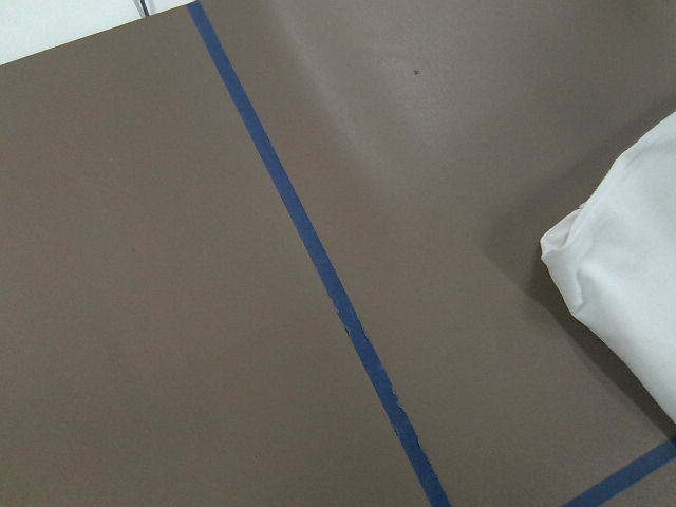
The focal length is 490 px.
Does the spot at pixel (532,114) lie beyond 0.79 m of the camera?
no
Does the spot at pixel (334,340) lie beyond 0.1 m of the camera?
yes
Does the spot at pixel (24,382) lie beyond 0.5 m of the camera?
no
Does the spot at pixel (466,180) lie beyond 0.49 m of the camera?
no
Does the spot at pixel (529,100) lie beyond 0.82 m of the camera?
no
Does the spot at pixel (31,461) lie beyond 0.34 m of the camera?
no
